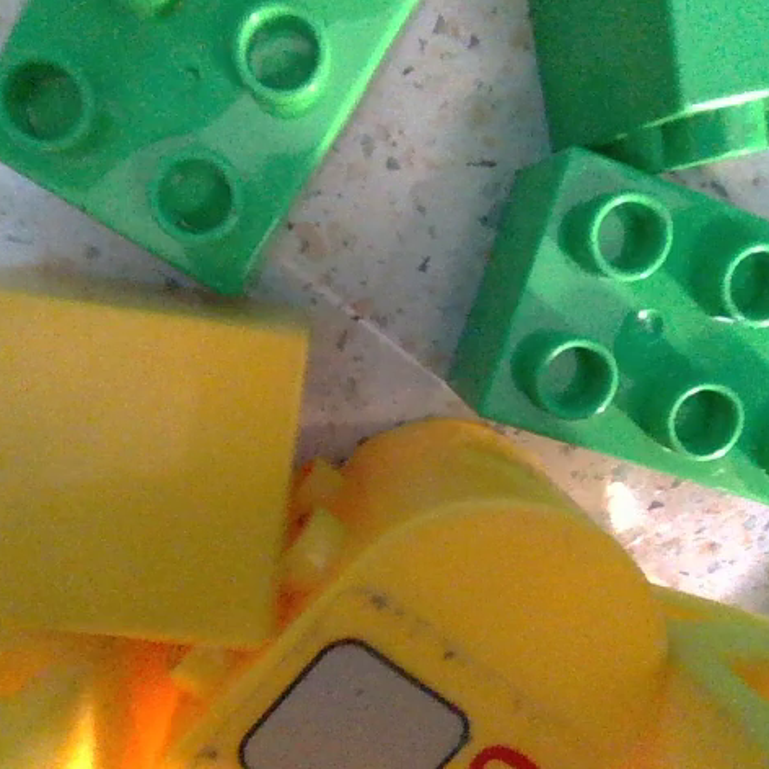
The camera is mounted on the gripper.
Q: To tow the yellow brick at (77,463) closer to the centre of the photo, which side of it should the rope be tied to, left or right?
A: Right
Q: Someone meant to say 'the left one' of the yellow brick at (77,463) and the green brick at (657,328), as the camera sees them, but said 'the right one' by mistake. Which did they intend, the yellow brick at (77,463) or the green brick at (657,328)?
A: The yellow brick
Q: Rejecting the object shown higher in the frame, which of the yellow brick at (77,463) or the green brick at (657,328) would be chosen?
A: The yellow brick
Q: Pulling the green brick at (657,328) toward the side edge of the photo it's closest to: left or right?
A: Right
